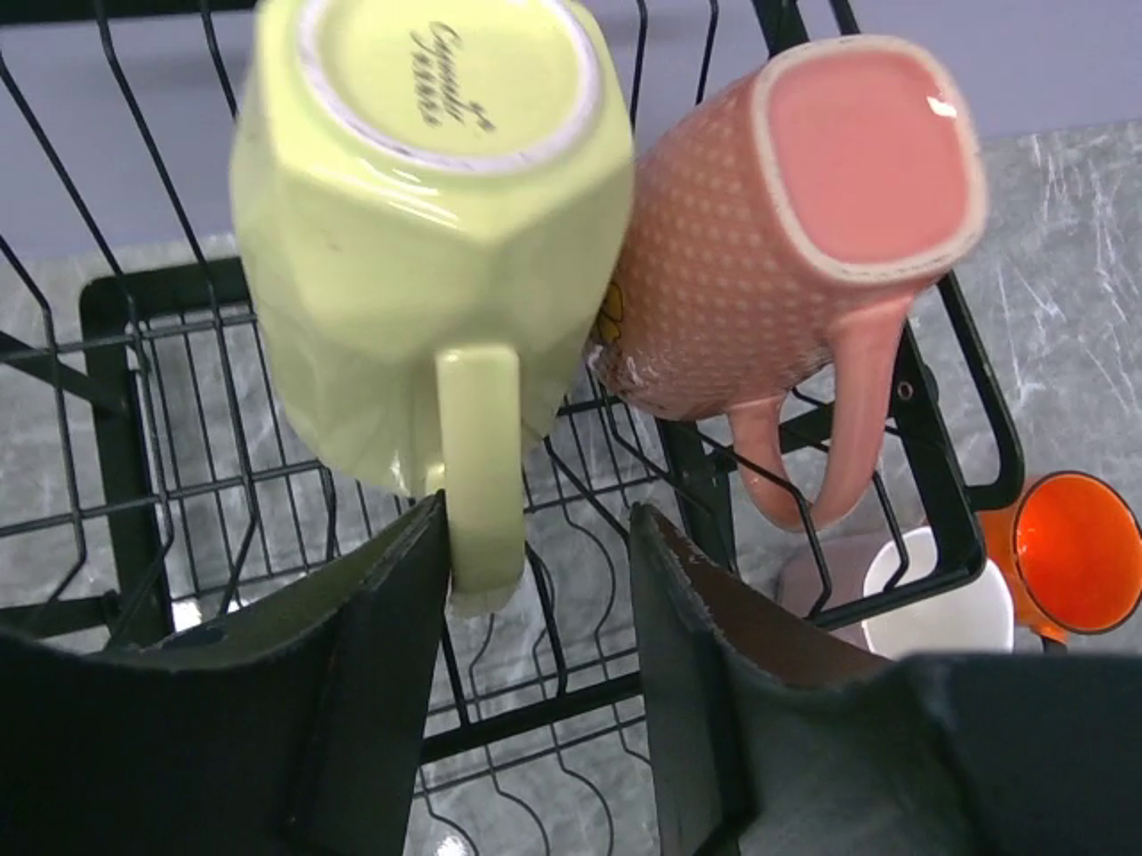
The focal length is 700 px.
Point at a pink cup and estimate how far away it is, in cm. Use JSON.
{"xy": [818, 191], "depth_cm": 13.1}
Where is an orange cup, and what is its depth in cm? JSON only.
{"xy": [1064, 544], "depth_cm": 41.3}
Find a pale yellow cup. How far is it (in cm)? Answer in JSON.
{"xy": [434, 161], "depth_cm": 10.5}
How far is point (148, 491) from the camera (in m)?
0.354
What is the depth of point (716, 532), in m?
0.392
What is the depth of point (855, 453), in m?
0.159
